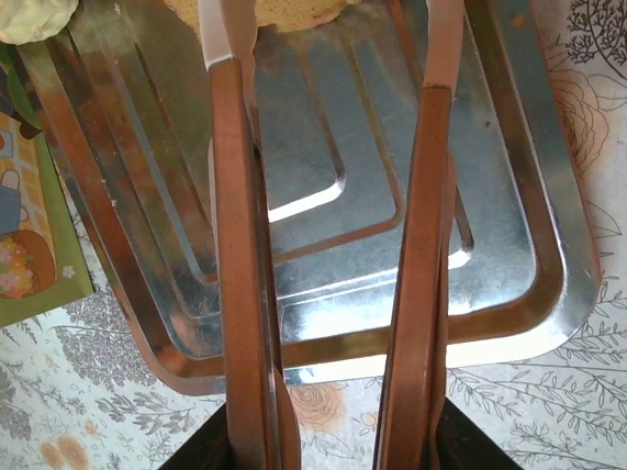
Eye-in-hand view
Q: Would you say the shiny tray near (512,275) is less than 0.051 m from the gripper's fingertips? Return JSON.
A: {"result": false}
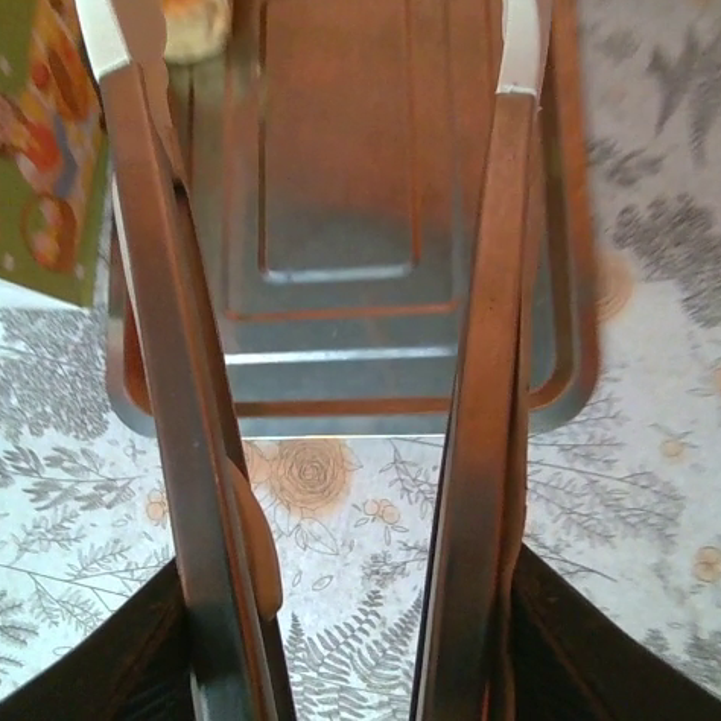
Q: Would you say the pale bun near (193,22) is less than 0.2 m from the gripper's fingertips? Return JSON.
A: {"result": false}
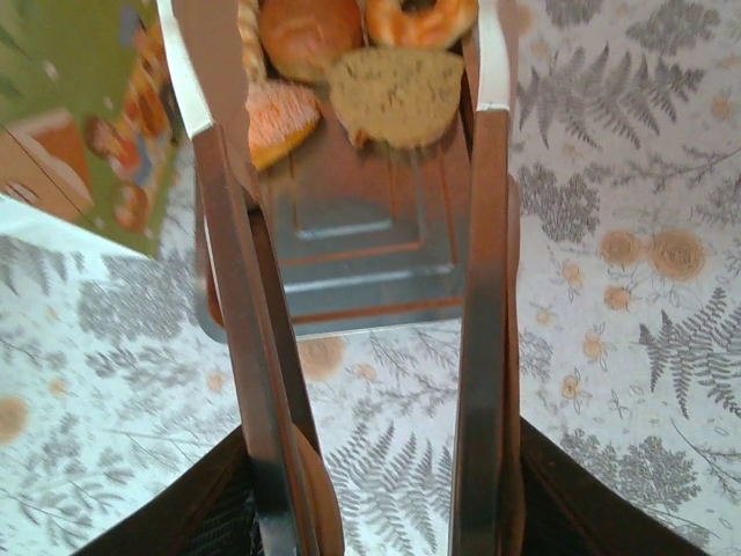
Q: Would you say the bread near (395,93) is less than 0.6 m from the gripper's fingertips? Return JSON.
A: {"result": true}
